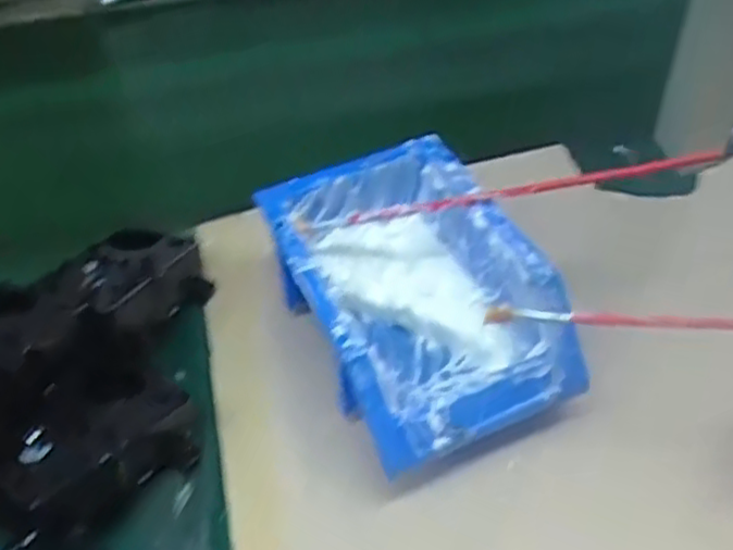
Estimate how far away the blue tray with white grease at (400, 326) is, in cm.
42.8
